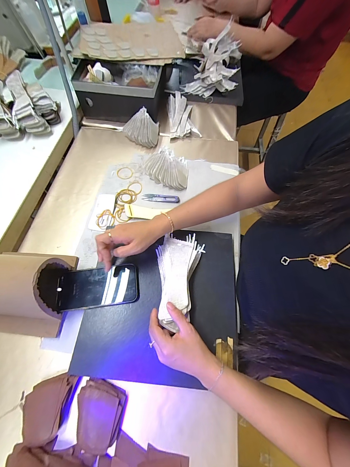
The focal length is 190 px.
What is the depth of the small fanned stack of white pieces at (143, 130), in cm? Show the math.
Edges: (129, 119), (156, 145)
True size ≈ 12.0 cm
Size in pixels = √((156 - 129)² + (145 - 119)²) = 37 px
Depth = focal length · true size / size in pixels = 190 · 12.0 / 37 = 61.6 cm
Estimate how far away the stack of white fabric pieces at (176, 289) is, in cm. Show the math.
Edges: (171, 233), (175, 333)
True size ≈ 20.4 cm
Size in pixels = √((175 - 171)² + (333 - 233)²) = 100 px
Depth = focal length · true size / size in pixels = 190 · 20.4 / 100 = 38.8 cm
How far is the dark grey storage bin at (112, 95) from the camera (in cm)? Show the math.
Edges: (71, 83), (164, 91)
True size ≈ 30.9 cm
Size in pixels = √((164 - 71)² + (91 - 83)²) = 93 px
Depth = focal length · true size / size in pixels = 190 · 30.9 / 93 = 63.1 cm
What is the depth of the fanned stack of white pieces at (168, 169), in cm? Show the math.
Edges: (143, 168), (187, 168)
True size ≈ 12.8 cm
Size in pixels = 187 - 143 = 44 px
Depth = focal length · true size / size in pixels = 190 · 12.8 / 44 = 55.3 cm
